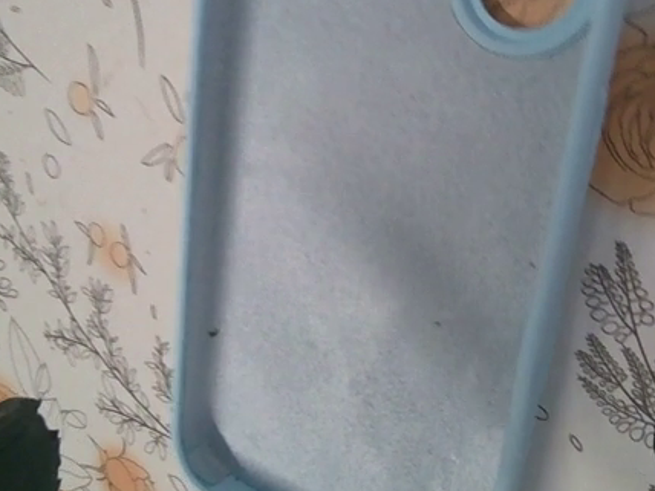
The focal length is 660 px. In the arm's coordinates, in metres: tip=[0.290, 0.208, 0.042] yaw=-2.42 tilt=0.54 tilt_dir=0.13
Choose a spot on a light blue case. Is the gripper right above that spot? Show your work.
Light blue case: pixel (395, 117)
Spot straight below the gripper: (451, 352)
Error right in the image ≈ -0.011 m
Error up in the image ≈ 0.044 m
Image right, in the arm's axes = (cos(yaw), sin(yaw)) = (cos(-2.42), sin(-2.42)) = (-0.751, -0.661)
Image up, in the arm's axes = (-sin(yaw), cos(yaw)) = (0.661, -0.751)
Move = error right × image right + error up × image up = -0.011 × (-0.751, -0.661) + 0.044 × (0.661, -0.751) = (0.037, -0.026) m
Goal = tip + move = (0.290, 0.208) + (0.037, -0.026) = (0.327, 0.182) m
Distance to move = √(0.037² + (-0.026)²) = 0.045 m
Lined up (within 0.02 m)? 0.045 ≥ 0.02, so no
